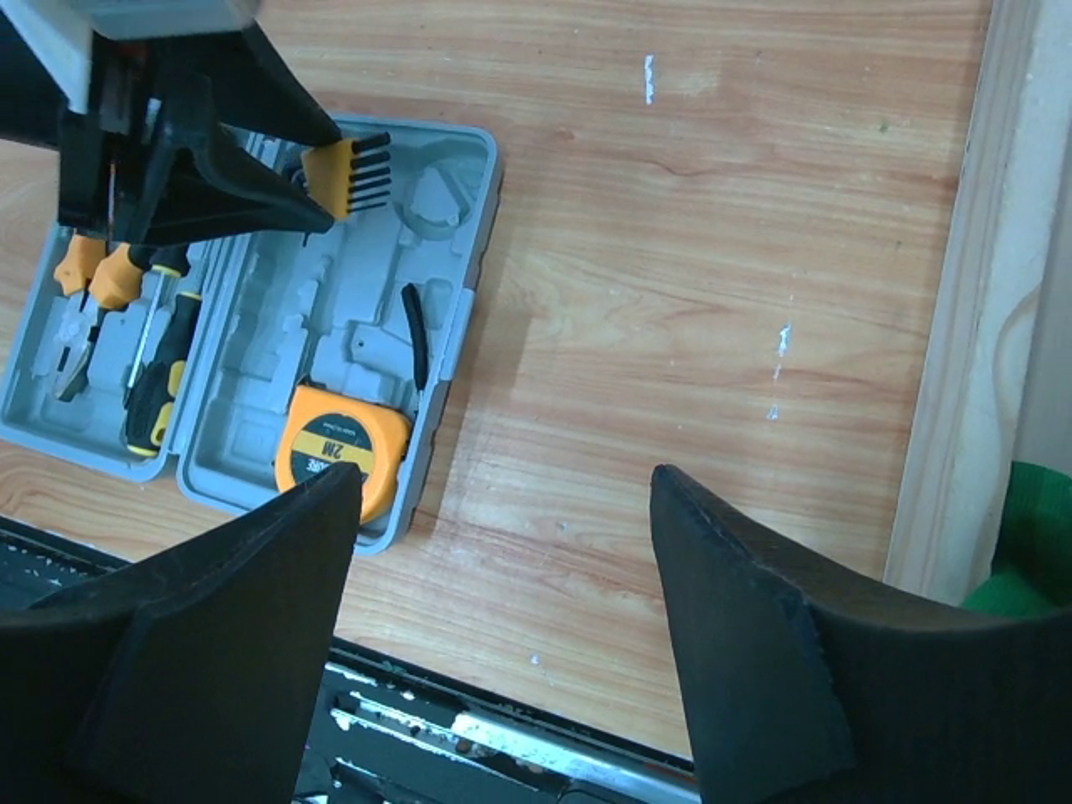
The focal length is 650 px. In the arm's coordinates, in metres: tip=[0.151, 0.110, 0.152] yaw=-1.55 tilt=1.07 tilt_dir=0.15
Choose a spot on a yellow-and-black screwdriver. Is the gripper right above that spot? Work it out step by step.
Yellow-and-black screwdriver: pixel (151, 402)
Where the gripper would land: (593, 500)
Offset right in the picture ≈ -0.214 m
Offset up in the picture ≈ 0.048 m
Picture right, in the arm's axes = (cos(yaw), sin(yaw)) = (cos(-1.55), sin(-1.55)) = (0.021, -1.000)
Picture up, in the arm's axes = (-sin(yaw), cos(yaw)) = (1.000, 0.021)
Move = offset right × picture right + offset up × picture up = -0.214 × (0.021, -1.000) + 0.048 × (1.000, 0.021) = (0.044, 0.215) m
Goal = tip + move = (0.151, 0.110) + (0.044, 0.215) = (0.195, 0.325) m
Length of the move = √(0.044² + 0.215²) = 0.219 m
Lined up (within 0.02 m)? 0.219 ≥ 0.02, so no
